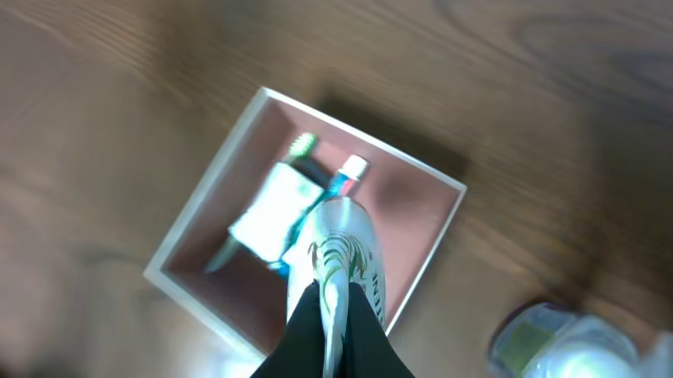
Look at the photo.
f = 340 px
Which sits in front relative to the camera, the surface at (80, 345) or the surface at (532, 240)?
The surface at (532, 240) is nearer.
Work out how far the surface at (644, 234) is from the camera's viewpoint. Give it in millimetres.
It's 303 mm away.
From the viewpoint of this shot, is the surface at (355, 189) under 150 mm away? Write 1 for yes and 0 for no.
0
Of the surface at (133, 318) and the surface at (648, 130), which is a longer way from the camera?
The surface at (133, 318), I'd say.
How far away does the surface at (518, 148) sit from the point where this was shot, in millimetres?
Depth: 339 mm.
